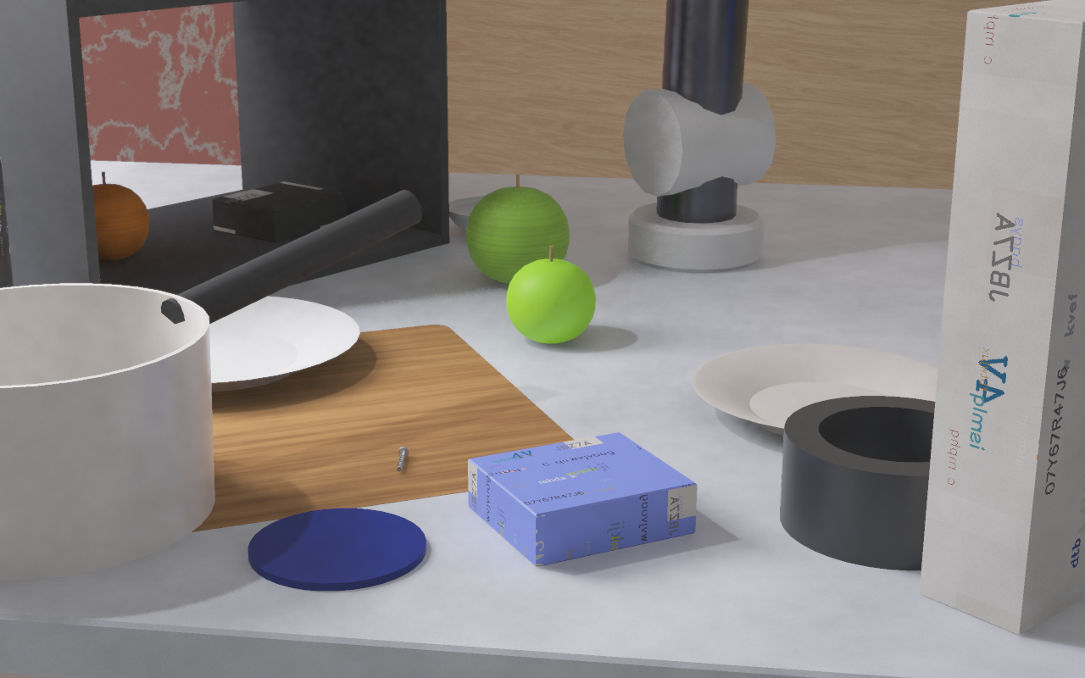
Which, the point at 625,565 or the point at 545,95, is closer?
the point at 625,565

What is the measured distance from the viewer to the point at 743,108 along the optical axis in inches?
49.67

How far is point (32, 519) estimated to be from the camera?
0.746m

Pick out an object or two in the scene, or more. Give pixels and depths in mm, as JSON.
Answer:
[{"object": "coaster", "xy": [336, 549], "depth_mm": 779}]

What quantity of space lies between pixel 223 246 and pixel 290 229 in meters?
0.056

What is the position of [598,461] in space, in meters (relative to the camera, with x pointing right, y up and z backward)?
(0.028, -0.062, -0.825)

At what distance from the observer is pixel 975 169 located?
2.222ft

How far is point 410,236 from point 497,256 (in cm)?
15.8

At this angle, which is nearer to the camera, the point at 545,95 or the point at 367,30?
the point at 367,30

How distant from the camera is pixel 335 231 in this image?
36.40 inches

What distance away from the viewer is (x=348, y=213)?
1.412 meters

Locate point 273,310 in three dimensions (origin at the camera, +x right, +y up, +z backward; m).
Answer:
(-0.184, 0.019, -1.117)

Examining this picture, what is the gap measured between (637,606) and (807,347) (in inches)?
13.70

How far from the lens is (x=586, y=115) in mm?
3984

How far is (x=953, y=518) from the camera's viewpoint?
72.2 centimetres

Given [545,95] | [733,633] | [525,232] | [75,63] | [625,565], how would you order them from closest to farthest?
[733,633] < [625,565] < [75,63] < [525,232] < [545,95]

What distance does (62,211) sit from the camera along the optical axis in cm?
109.3

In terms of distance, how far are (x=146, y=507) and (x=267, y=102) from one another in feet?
2.420
